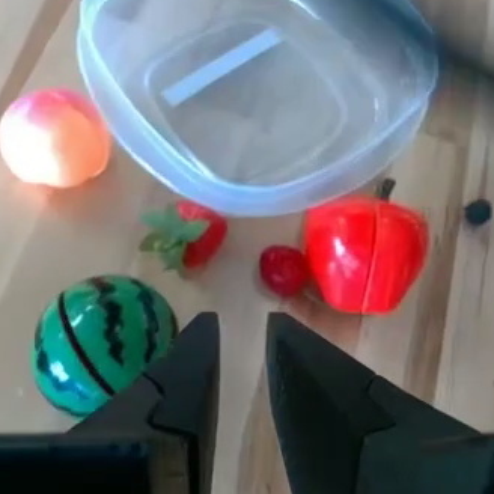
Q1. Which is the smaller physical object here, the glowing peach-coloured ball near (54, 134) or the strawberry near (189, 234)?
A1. strawberry

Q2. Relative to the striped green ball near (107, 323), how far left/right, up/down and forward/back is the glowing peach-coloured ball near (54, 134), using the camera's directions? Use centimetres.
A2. left by 3.5, up by 8.3, forward by 4.8

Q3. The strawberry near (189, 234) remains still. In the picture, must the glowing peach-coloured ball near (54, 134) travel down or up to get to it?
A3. down

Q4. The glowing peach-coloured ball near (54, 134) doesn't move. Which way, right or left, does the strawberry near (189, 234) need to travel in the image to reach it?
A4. left

